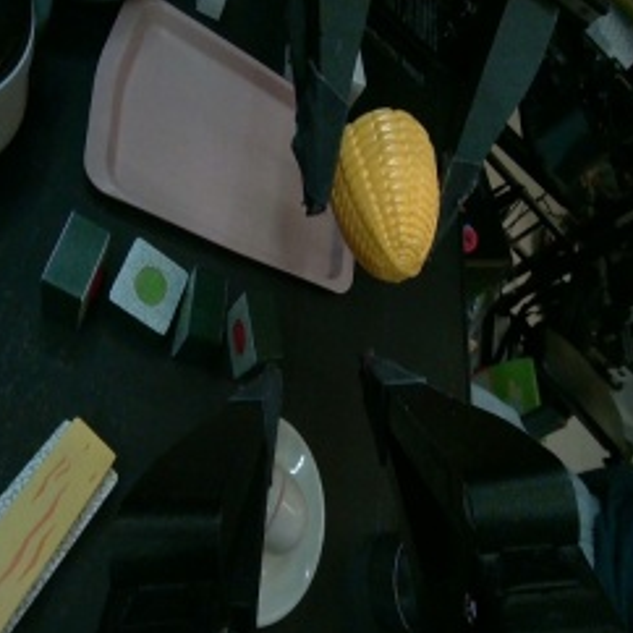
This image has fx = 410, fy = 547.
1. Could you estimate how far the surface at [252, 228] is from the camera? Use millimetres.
339 mm
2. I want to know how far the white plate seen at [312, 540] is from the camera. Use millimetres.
285 mm
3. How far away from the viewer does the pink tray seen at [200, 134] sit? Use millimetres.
336 mm
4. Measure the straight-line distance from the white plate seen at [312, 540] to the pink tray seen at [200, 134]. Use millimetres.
253 mm
